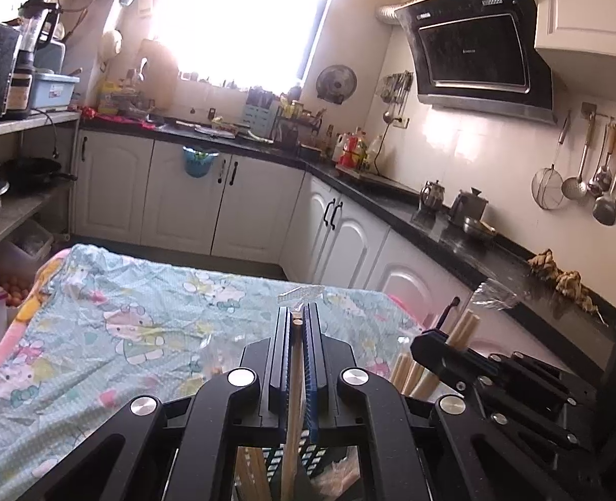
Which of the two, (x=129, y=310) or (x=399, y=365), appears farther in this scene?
(x=129, y=310)

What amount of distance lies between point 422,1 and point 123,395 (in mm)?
1775

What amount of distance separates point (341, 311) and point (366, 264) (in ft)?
1.561

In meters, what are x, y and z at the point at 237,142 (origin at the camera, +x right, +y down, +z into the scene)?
(-0.379, -0.585, 1.589)

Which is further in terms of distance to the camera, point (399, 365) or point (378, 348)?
point (378, 348)

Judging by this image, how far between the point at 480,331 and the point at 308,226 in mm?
1086

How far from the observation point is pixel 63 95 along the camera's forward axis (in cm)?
95.5

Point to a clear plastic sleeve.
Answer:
(301, 293)

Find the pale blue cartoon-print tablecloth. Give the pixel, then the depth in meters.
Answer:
[116,327], 0.389 meters

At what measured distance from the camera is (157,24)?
1483 mm

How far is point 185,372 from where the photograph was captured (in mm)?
369

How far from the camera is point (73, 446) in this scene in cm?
20.0

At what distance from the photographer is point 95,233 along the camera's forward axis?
4.644ft

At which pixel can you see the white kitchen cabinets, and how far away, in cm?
[182, 195], 150.7 cm

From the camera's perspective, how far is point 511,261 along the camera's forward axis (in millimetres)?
855

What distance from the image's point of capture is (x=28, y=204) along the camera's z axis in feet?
2.832

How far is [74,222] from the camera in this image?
132.9 centimetres

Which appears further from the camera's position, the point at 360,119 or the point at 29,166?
the point at 360,119

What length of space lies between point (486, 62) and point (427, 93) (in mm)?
487

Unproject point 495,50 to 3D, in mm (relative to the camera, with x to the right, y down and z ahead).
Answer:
(798, -820, 921)
